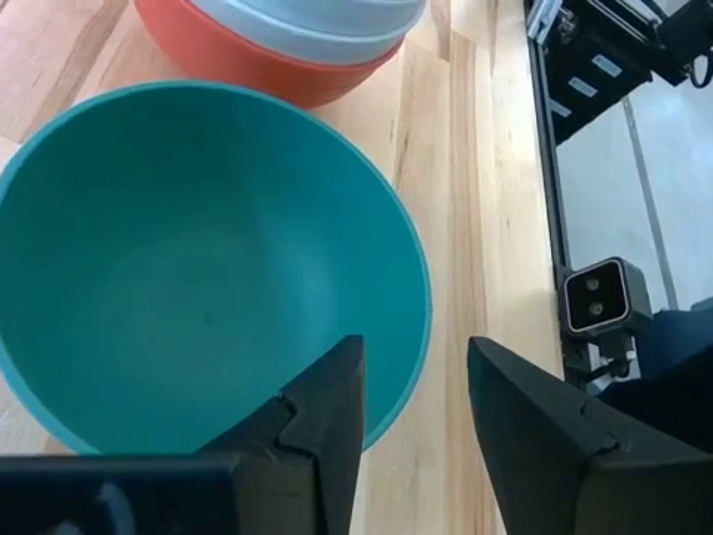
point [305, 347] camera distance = 230mm.
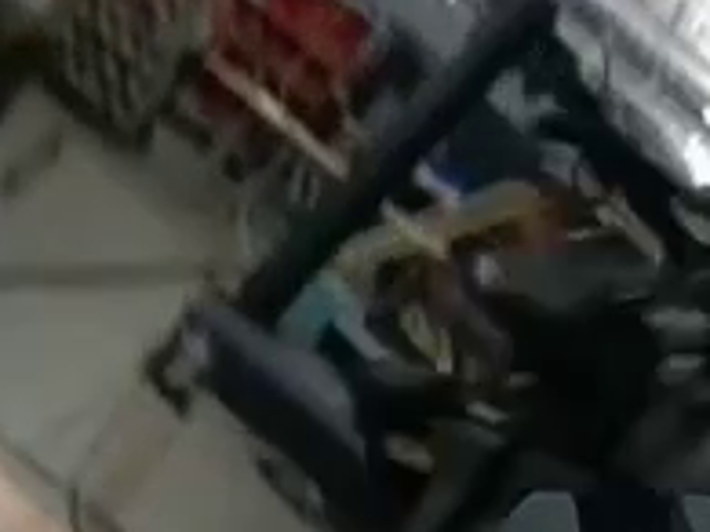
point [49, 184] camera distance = 5079mm.
